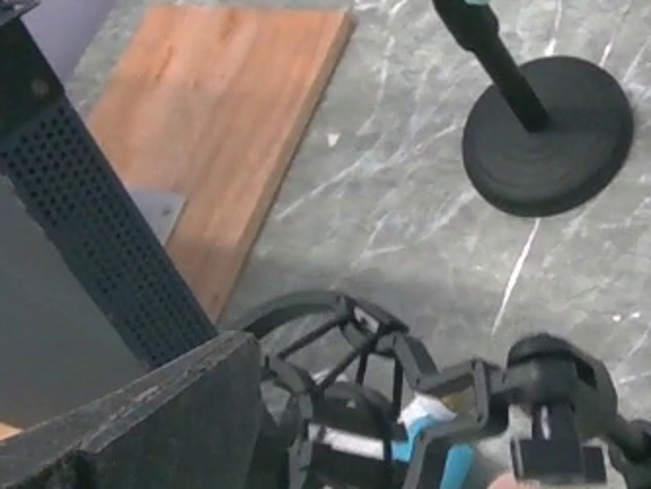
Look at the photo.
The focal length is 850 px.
The extra depth of the spot at pixel 489,165 over the spot at pixel 53,300 is 91 mm.
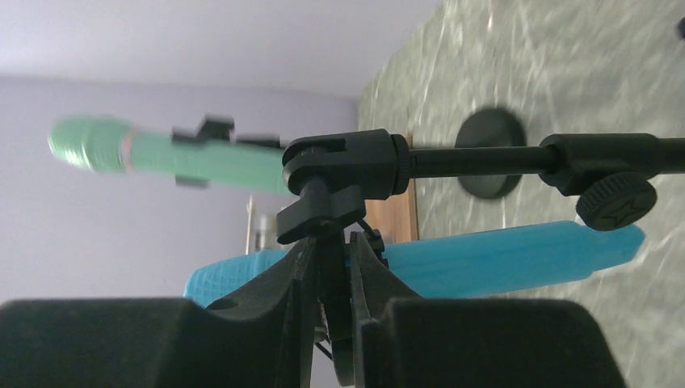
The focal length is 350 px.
The extra depth of the spot at pixel 81,259 over the spot at pixel 250,296 is 659 mm.
